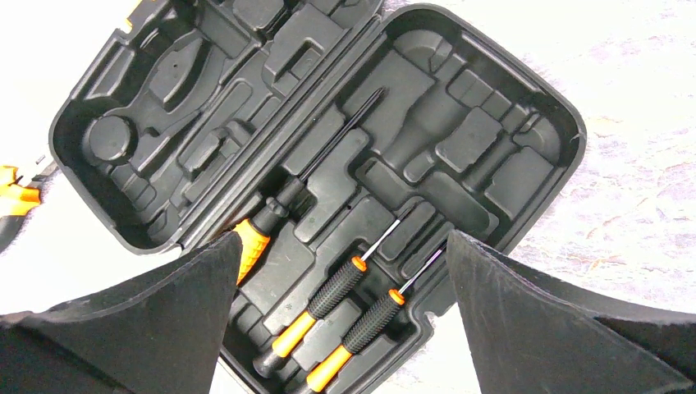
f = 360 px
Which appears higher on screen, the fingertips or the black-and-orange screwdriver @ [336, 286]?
The fingertips are higher in the picture.
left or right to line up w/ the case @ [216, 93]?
Left, that's it.
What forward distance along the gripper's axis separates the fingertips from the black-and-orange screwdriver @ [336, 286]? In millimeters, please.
13 mm from the fingertips.
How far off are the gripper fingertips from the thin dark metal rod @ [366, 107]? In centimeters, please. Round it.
It's 11 cm.
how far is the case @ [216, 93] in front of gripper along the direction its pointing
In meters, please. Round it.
Roughly 0.15 m ahead of the tips.
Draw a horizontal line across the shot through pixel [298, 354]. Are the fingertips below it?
No.
